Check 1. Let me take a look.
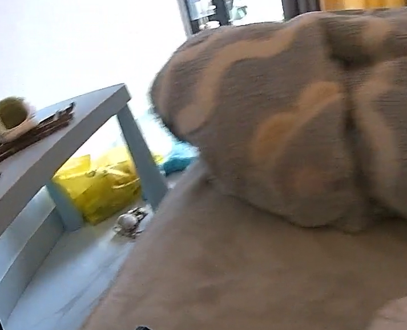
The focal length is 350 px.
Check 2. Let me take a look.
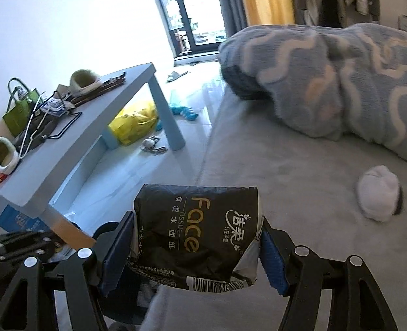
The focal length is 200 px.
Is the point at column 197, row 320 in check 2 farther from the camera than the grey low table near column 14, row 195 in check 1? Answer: nope
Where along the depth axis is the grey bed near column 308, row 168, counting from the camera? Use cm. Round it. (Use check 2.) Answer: approx. 24cm
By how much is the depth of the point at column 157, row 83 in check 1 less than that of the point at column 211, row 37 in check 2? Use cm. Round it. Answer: 170cm
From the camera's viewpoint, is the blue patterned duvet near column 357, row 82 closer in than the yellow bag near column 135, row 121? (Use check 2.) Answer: yep
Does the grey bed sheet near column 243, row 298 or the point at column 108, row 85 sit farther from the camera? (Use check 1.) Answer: the point at column 108, row 85
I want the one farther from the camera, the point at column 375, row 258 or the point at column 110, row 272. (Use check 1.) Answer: the point at column 110, row 272
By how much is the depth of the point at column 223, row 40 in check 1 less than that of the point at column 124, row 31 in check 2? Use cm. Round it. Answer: 101cm
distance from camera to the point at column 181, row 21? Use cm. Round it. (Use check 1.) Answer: approx. 223cm
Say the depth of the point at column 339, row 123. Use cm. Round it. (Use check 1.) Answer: approx. 22cm
